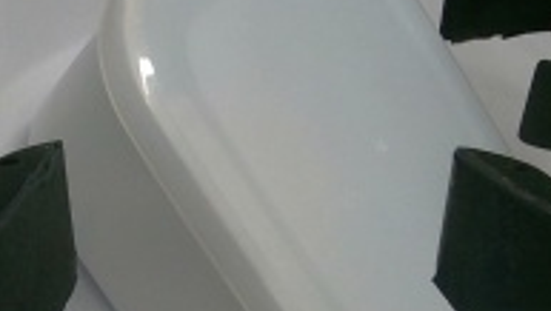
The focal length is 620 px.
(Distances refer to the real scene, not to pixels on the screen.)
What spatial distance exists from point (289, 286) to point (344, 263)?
17 mm

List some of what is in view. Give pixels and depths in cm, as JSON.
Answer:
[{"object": "box", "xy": [284, 175], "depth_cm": 12.2}]

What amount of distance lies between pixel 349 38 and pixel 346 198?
4.6cm

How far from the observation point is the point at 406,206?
0.148m

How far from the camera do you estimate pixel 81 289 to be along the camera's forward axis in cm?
15.1

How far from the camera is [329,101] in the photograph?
0.143 meters

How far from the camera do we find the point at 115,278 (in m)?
0.146

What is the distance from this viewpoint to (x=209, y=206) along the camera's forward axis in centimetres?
11.0

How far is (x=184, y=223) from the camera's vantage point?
118 millimetres

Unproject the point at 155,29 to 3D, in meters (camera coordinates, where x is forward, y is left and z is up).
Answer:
(0.113, 0.022, 0.023)

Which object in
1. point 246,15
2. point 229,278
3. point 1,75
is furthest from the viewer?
point 1,75

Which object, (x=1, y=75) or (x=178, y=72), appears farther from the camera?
(x=1, y=75)

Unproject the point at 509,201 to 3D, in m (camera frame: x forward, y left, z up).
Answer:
(0.086, -0.031, -0.006)

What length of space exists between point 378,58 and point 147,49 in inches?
2.89

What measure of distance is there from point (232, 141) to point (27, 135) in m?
0.070

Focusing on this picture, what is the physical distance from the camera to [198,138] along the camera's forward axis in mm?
111

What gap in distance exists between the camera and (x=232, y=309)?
123mm

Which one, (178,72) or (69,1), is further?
(69,1)
